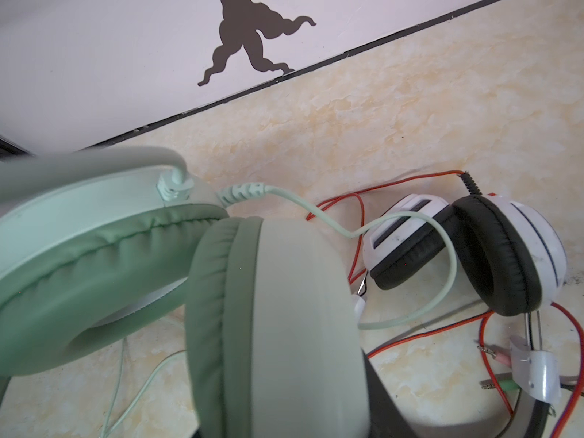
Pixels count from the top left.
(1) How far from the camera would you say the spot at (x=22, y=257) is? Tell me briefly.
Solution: Relative to the camera, the spot at (x=22, y=257) sits at a depth of 85 mm.
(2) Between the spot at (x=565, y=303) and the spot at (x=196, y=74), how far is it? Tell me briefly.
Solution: The straight-line distance between the spot at (x=196, y=74) and the spot at (x=565, y=303) is 624 mm.
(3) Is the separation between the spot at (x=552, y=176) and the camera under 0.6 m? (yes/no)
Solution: yes
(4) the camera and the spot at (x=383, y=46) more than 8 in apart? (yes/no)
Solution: yes
